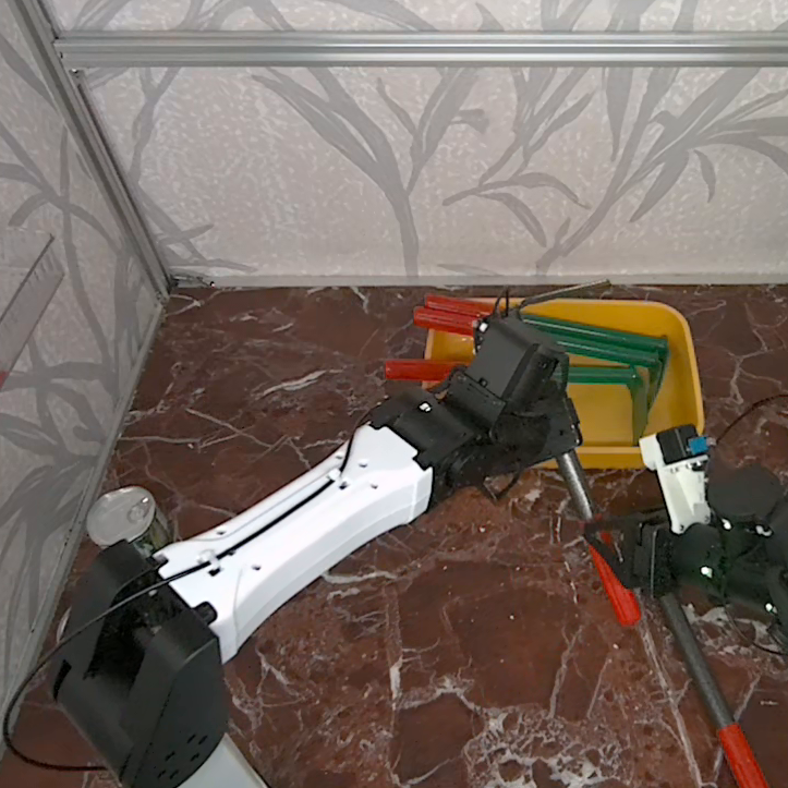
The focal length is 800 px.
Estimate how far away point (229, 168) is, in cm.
112.0
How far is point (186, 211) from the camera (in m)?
1.171
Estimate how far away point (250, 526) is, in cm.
48.8
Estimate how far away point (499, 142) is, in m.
1.091
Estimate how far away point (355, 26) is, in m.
0.962
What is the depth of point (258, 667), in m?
0.869
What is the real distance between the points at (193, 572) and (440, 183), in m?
0.781
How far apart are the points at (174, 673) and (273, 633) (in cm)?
50.5
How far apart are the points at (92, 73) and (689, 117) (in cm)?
76.0
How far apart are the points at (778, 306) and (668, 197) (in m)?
0.239
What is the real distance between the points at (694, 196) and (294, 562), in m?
0.861
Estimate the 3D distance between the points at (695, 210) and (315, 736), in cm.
85.0
